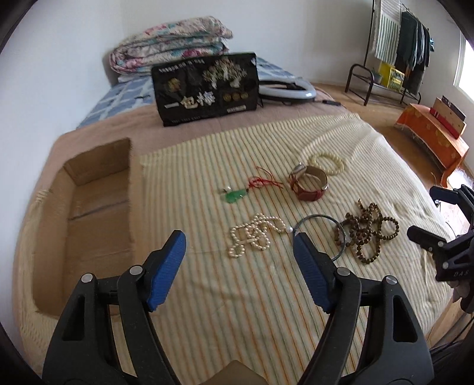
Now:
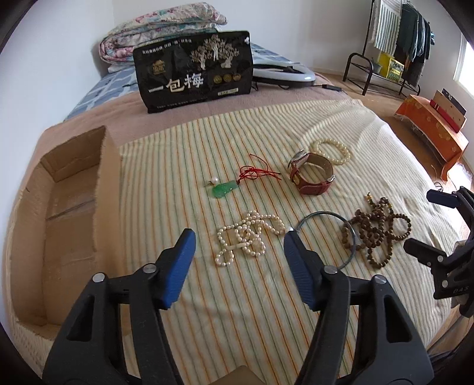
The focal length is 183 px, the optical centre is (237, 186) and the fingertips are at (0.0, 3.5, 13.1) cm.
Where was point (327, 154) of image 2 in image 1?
[323, 166]
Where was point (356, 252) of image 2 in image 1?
[346, 248]
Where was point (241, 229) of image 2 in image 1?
[250, 228]
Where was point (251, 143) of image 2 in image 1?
[257, 156]
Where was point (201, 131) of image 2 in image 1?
[214, 146]
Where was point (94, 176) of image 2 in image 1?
[121, 182]
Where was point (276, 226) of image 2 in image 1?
[279, 226]
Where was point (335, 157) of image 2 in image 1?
[330, 168]
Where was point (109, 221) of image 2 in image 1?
[137, 221]
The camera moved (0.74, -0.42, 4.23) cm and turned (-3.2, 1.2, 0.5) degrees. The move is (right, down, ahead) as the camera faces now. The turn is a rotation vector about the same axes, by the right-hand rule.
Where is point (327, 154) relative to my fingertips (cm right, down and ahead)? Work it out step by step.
Same point in image 1: (323, 166)
Lens distortion: too large to triangulate
Depth by eye ≈ 24.7 cm
Right of the camera ≈ 13.3 cm
Down from the camera ≈ -4.8 cm
From the fingertips = (right, down, depth) − fingertips = (13.3, -4.8, 24.7) − (0.0, 3.5, 13.1) = (13.3, -8.3, 11.6) cm
Is that point where the fingertips would close? no
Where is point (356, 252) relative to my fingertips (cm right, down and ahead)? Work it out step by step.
Same point in image 1: (346, 248)
Lens distortion: noticeable, but triangulation still works here
With the camera's turn undone = (346, 248) rotated by (3.2, -1.2, -0.5) degrees = (340, 235)
Shift in y = 235 − 252 = -17 px
Pixels from centre = 235 − 186 = 49 px
Depth = (focal length × move down − pixels from centre × move ahead) / shift = (183 × (-0.42) − 49 × 4.23) / (-17) = (-76.86 − 207.27) / (-17) = -284.13 / (-17) = 16.7 cm
Right of the camera ≈ 13.5 cm
Down from the camera ≈ 7.5 cm
From the fingertips = (right, down, depth) − fingertips = (13.5, 7.5, 16.7) − (0.0, 3.5, 13.1) = (13.5, 4.0, 3.6) cm
Is that point where the fingertips would close? no
